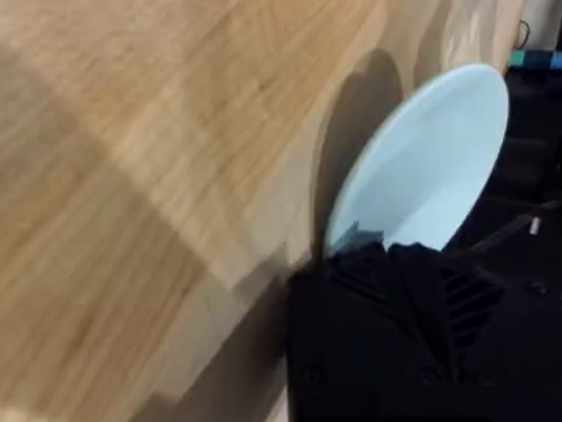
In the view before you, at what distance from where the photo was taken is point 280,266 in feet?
0.51

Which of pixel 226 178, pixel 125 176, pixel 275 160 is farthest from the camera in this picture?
pixel 275 160

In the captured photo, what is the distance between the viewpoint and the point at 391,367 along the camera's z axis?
0.417ft

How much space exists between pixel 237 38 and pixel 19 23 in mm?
55

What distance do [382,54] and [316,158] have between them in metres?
0.07

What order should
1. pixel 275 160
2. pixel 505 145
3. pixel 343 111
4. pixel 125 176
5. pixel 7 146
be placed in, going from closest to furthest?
pixel 7 146
pixel 125 176
pixel 275 160
pixel 343 111
pixel 505 145

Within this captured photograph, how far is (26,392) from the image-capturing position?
7.9 cm

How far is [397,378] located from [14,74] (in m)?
0.11

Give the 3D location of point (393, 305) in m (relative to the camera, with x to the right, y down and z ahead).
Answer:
(0.037, 0.031, 0.155)

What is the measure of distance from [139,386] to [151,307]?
0.060 ft

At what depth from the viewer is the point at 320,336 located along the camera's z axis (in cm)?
13.7

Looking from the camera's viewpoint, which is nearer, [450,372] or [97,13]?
[97,13]

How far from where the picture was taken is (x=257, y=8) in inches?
4.63

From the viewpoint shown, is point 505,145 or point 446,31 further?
point 505,145

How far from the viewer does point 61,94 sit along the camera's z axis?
0.07 meters

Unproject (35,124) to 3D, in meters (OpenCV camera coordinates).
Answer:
(-0.038, -0.013, 0.072)

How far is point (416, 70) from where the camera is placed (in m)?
0.26

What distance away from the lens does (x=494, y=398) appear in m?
0.11

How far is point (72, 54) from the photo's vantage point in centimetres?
7.6

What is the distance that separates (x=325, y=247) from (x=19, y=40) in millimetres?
123

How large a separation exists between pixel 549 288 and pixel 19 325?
0.15 metres

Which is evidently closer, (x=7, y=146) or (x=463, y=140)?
(x=7, y=146)

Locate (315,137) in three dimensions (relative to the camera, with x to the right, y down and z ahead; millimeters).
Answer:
(12, -25, 161)
